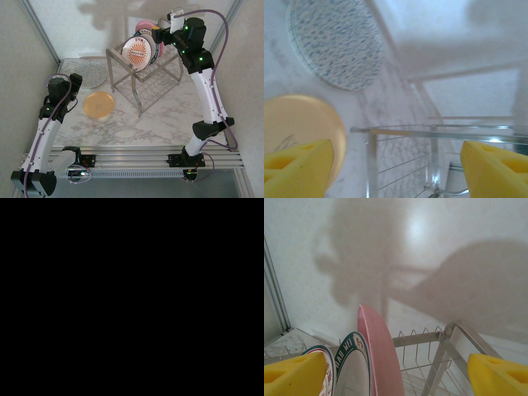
Along the hand's own axes, what displacement gets it to the dark-rimmed plate located at [353, 367]?
In gripper coordinates, the offset from the fingertips to the dark-rimmed plate located at [353, 367] is 0.066 meters left, 0.122 meters down and 0.105 meters forward.
sideways move needed to align with the pink plate located at [381, 354]?
To be in line with the pink plate located at [381, 354], the fingertips should slide 0.012 meters left.
Would a 0.015 meters advance of the TCP along its approach vector fall short of the pink plate located at [381, 354]? Write 1 for yes and 0 for no.
1
